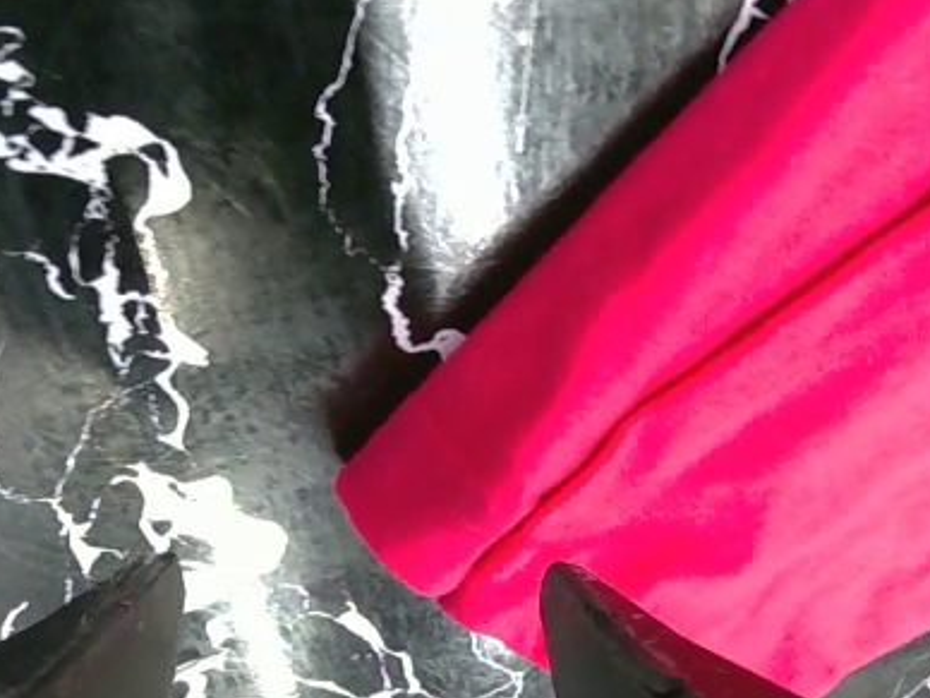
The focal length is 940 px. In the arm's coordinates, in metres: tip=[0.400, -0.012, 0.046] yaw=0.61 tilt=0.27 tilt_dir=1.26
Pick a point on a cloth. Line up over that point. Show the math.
Cloth: at (808, 394)
Spot straight below the gripper: (337, 493)
Error right in the picture ≈ 0.088 m
Error up in the picture ≈ 0.011 m
Picture right, in the arm's axes = (cos(yaw), sin(yaw)) = (cos(0.61), sin(0.61)) = (0.820, 0.573)
Picture up, in the arm's axes = (-sin(yaw), cos(yaw)) = (-0.573, 0.820)
Move = error right × picture right + error up × picture up = 0.088 × (0.820, 0.573) + 0.011 × (-0.573, 0.820) = (0.066, 0.059) m
Goal = tip + move = (0.400, -0.012) + (0.066, 0.059) = (0.466, 0.047) m
Length of the move = √(0.066² + 0.059²) = 0.089 m
Lined up already (within 0.02 m)? 0.089 ≥ 0.02, so no
